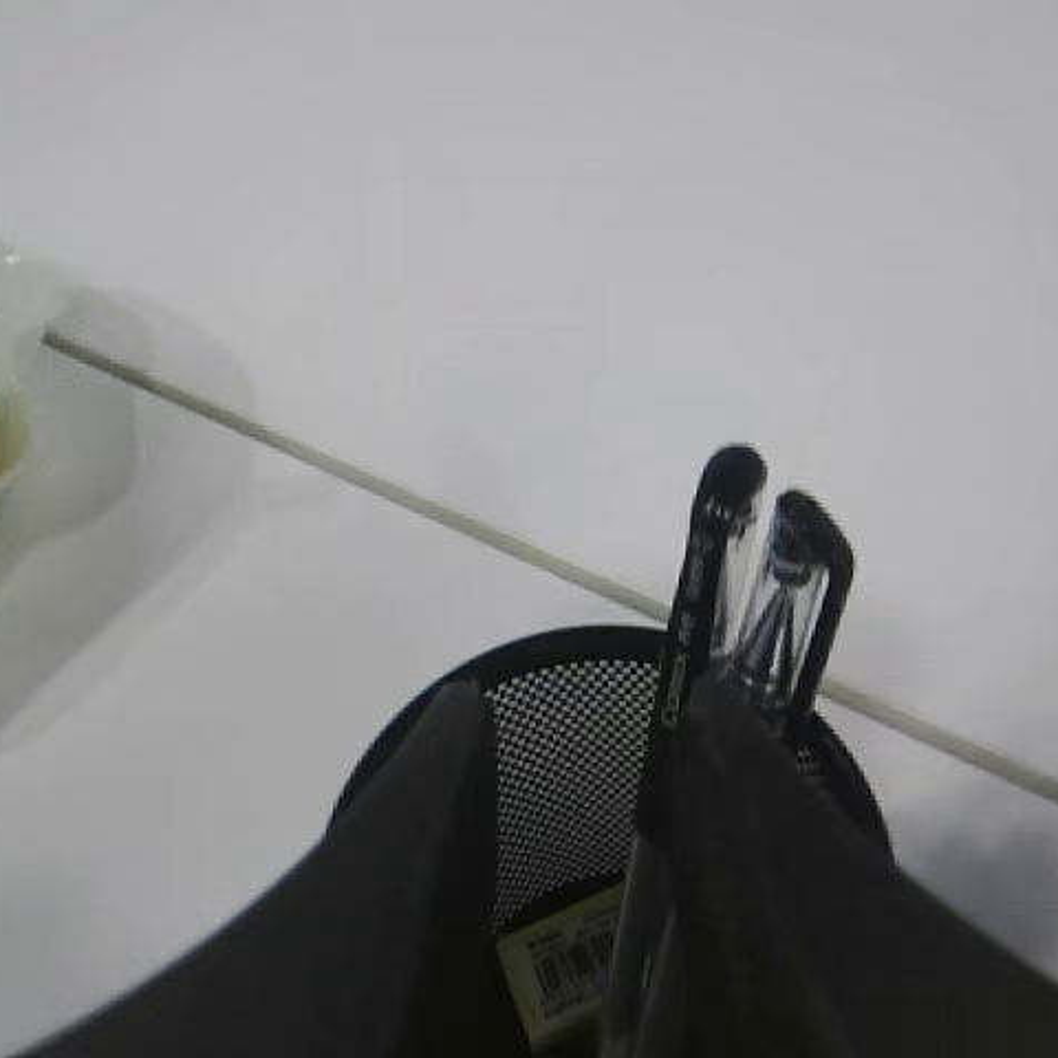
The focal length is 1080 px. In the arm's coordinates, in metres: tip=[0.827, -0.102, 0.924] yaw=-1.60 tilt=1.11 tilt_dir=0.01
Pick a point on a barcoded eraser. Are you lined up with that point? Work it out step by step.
Barcoded eraser: pixel (571, 962)
Going straight down, the gripper lands at: (615, 974)
Error right in the image ≈ -0.008 m
Error up in the image ≈ 0.002 m
Image right, in the arm's axes = (cos(yaw), sin(yaw)) = (cos(-1.60), sin(-1.60)) = (-0.029, -1.000)
Image up, in the arm's axes = (-sin(yaw), cos(yaw)) = (1.000, -0.029)
Move = error right * image right + error up * image up = -0.008 * (-0.029, -1.000) + 0.002 * (1.000, -0.029) = (0.002, 0.008) m
Goal = tip + move = (0.827, -0.102) + (0.002, 0.008) = (0.829, -0.094) m
Length of the move = sqrt(0.002^2 + 0.008^2) = 0.008 m
Lined up (within 0.02 m)? 0.008 < 0.02, so yes
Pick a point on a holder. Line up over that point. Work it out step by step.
Holder: pixel (541, 644)
Going straight down, the gripper lands at: (615, 974)
Error right in the image ≈ -0.008 m
Error up in the image ≈ 0.036 m
Image right, in the arm's axes = (cos(yaw), sin(yaw)) = (cos(-1.60), sin(-1.60)) = (-0.029, -1.000)
Image up, in the arm's axes = (-sin(yaw), cos(yaw)) = (1.000, -0.029)
Move = error right * image right + error up * image up = -0.008 * (-0.029, -1.000) + 0.036 * (1.000, -0.029) = (0.036, 0.007) m
Goal = tip + move = (0.827, -0.102) + (0.036, 0.007) = (0.863, -0.095) m
Length of the move = sqrt(0.036^2 + 0.007^2) = 0.037 m
Lined up before moving (within 0.02 m)? 0.037 >= 0.02, so no
